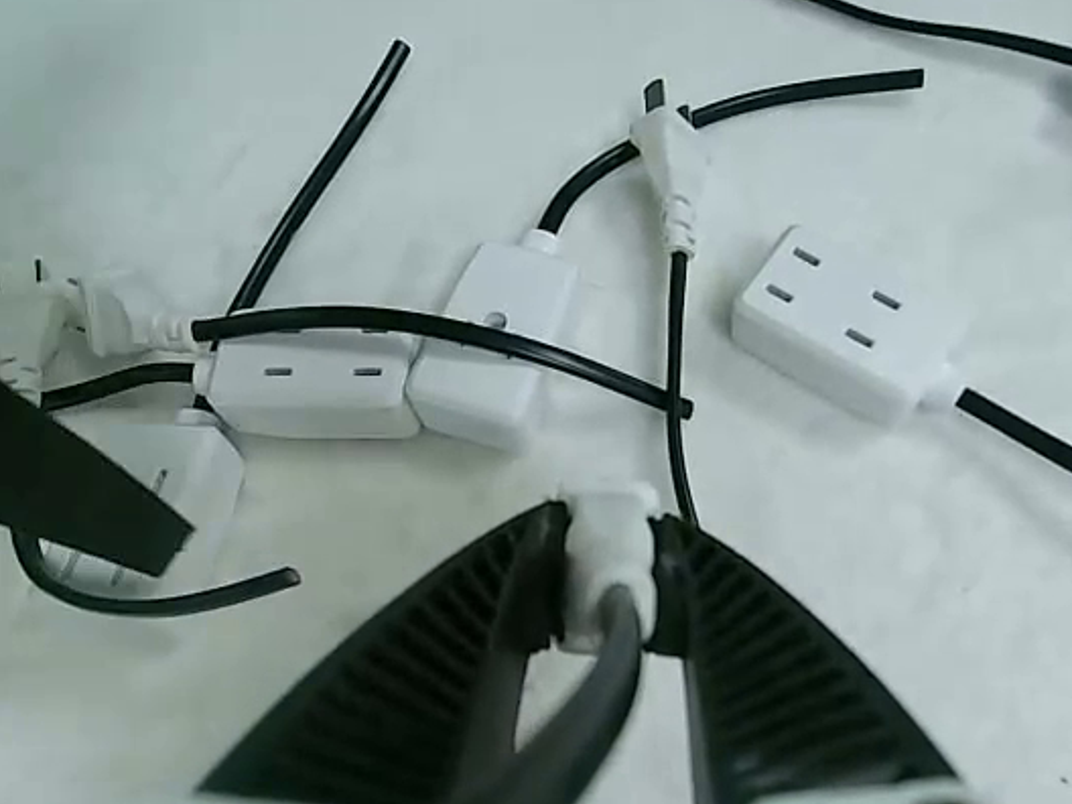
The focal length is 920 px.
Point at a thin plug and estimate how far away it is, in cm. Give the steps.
Location: (671, 151)
Opposite edges: (650, 175), (707, 158)
Span in the image = sqrt((707 - 650)^2 + (175 - 158)^2) = 59 px
Actual span: about 1.7 cm
Depth = focal length * actual span / span in the image = 920 * 1.7 / 59 = 26.5 cm
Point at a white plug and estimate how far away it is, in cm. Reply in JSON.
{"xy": [606, 595], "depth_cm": 12.2}
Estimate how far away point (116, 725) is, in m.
0.210
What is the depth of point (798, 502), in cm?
21.7
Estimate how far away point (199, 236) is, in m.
0.275
